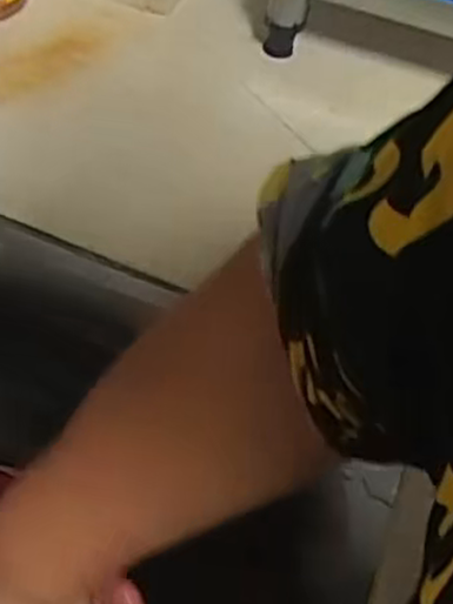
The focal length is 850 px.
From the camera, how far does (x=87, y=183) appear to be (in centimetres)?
61.6

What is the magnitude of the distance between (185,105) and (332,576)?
363 mm

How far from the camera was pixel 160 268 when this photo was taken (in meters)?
0.60

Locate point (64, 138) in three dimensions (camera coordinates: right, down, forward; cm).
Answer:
(-12.2, -12.4, 62.5)

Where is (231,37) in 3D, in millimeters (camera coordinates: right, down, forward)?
(3, -220, 706)

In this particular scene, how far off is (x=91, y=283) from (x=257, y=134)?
0.632 ft

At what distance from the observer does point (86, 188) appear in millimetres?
614

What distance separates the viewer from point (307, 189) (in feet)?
0.98

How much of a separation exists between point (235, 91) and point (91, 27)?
0.14 m

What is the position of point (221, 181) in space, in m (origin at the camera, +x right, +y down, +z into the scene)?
(-0.005, -0.090, 0.631)

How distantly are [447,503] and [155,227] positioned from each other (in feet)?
1.29

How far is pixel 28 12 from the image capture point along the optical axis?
27.58 inches

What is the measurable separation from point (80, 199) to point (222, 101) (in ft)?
0.46

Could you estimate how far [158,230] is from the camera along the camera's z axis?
608 mm

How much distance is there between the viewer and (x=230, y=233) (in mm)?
616

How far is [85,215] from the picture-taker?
0.60 m

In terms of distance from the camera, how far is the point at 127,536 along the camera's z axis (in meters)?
0.37

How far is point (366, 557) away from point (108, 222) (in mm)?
285
